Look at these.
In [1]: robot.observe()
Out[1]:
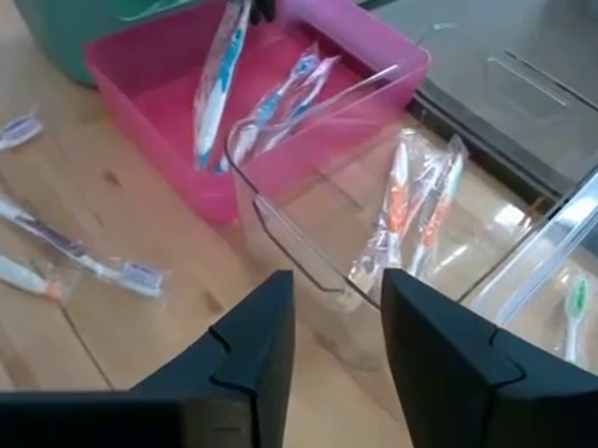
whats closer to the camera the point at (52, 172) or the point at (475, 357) The point at (475, 357)
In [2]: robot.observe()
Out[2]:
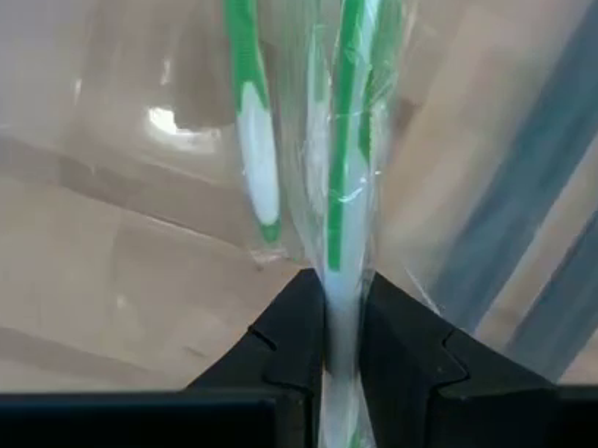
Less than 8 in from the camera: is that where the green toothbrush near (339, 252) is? Yes
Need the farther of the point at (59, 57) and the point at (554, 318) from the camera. The point at (554, 318)
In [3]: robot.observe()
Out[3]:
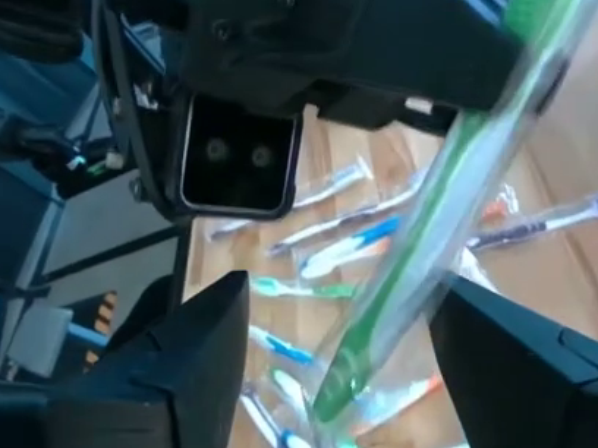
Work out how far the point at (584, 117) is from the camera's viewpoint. 15.6 in
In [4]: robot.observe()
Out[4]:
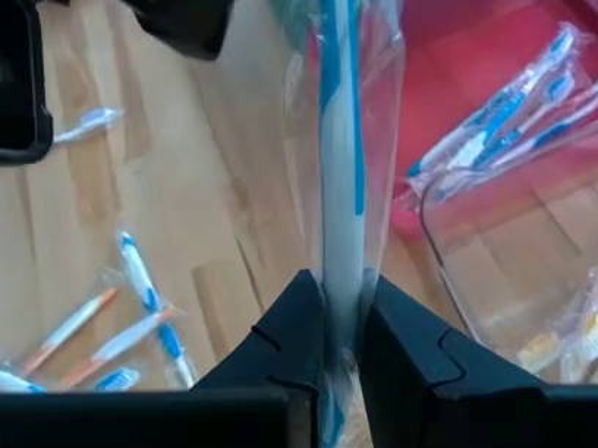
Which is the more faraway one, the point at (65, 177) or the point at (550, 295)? The point at (65, 177)
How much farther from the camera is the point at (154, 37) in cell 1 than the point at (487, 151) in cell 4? 2.6 in
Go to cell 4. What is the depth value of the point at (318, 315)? 3.2 in
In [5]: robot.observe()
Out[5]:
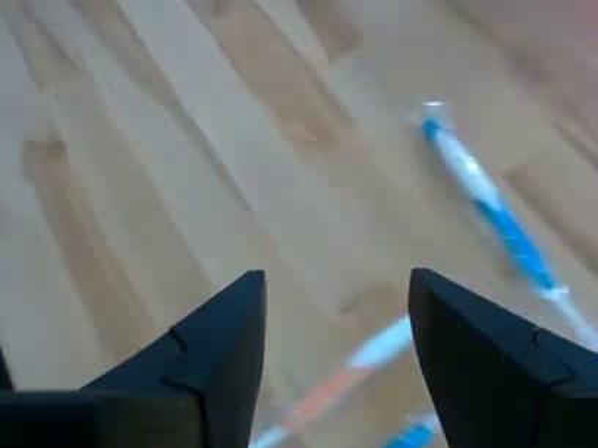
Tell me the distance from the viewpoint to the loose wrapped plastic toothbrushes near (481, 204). 10.5 in
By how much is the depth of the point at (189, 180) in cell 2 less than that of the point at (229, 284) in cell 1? 5.6 in
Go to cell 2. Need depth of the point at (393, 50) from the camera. 7.4 in
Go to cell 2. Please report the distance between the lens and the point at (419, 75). 7.5 in
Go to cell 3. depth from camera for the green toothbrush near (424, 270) 3.7 in
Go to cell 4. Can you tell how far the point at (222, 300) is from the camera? 14.7 in
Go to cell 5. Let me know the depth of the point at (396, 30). 12.5 in
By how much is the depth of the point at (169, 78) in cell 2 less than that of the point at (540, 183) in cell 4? 6.3 in
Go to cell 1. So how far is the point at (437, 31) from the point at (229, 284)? 83.1 in
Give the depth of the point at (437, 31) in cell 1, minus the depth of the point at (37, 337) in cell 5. 71.7 in
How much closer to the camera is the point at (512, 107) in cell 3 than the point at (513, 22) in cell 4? 13.6 in
